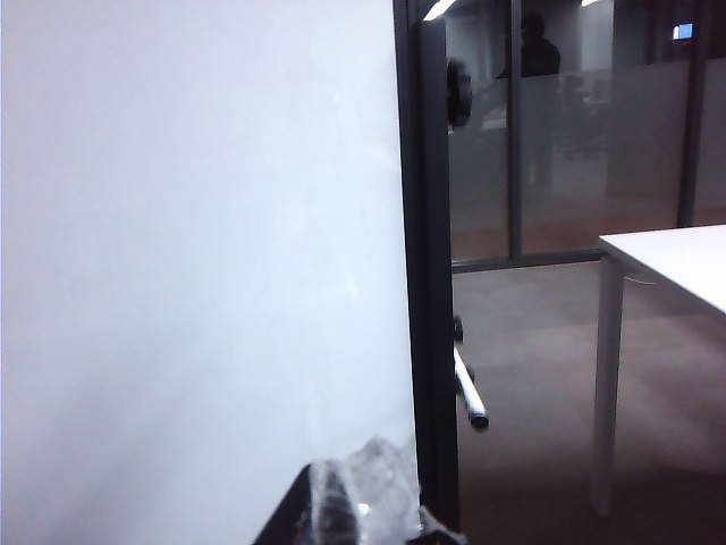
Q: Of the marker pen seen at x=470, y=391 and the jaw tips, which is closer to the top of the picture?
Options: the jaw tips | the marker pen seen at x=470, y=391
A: the marker pen seen at x=470, y=391
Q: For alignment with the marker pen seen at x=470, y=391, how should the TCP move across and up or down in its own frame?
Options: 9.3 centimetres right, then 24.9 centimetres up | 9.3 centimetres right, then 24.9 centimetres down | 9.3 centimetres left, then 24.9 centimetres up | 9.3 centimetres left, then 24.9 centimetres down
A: 9.3 centimetres right, then 24.9 centimetres down
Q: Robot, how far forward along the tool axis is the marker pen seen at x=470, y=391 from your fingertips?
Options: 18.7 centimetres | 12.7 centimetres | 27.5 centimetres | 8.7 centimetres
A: 27.5 centimetres
